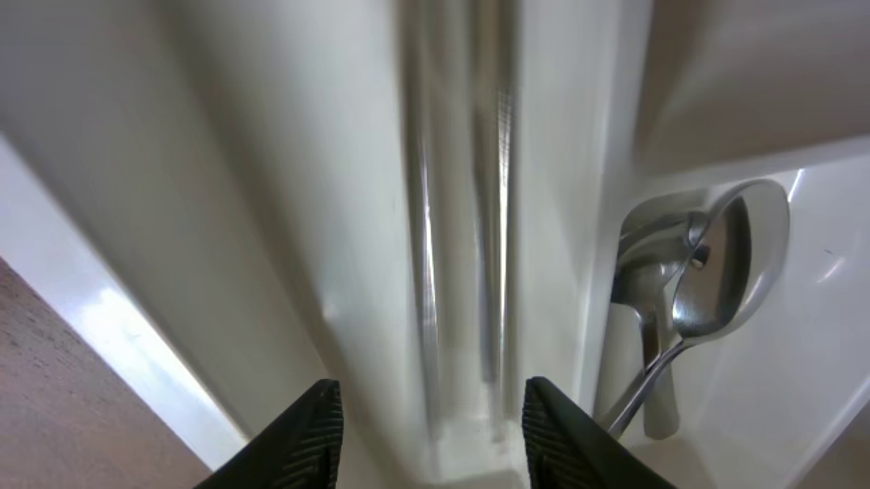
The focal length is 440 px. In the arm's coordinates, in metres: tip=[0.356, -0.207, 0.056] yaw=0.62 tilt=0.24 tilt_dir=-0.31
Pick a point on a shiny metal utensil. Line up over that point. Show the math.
Shiny metal utensil: at (723, 287)
Spot straight below the gripper: (407, 233)
Offset right in the picture: about 0.121 m
Offset up in the picture: about -0.030 m
Picture right, in the arm's axes = (cos(yaw), sin(yaw)) = (cos(0.62), sin(0.62)) = (0.814, 0.581)
Picture up, in the arm's axes = (-sin(yaw), cos(yaw)) = (-0.581, 0.814)
Move = offset right * picture right + offset up * picture up = 0.121 * (0.814, 0.581) + (-0.030) * (-0.581, 0.814) = (0.116, 0.046) m
Target = tip + move = (0.356, -0.207) + (0.116, 0.046) = (0.472, -0.161) m
Distance to move = sqrt(0.116^2 + 0.046^2) = 0.125 m
Lined up before the move (within 0.02 m)? 0.125 >= 0.02, so no
